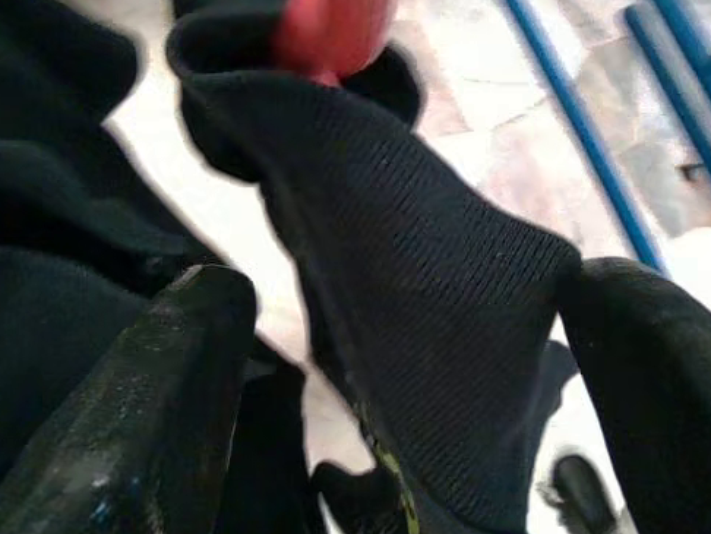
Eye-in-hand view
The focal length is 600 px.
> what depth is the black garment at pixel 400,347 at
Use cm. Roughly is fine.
10
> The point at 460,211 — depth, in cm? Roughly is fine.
10
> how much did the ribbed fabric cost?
the photo can't tell me what it cost.
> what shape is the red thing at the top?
rounded
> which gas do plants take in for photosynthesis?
carbon dioxide
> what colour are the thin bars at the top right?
blue
